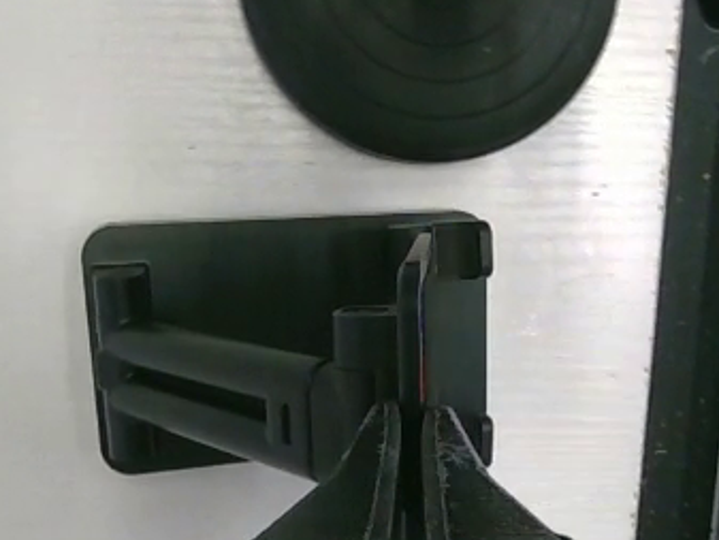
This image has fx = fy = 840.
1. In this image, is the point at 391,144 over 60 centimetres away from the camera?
No
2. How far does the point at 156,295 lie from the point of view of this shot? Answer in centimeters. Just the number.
24.1
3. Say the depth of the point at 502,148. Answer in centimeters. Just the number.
25.4
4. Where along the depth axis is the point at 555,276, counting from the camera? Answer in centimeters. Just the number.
26.3
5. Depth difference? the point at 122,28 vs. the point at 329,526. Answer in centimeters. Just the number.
15.7
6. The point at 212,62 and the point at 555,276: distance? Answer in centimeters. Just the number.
12.2
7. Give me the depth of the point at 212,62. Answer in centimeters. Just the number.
25.0
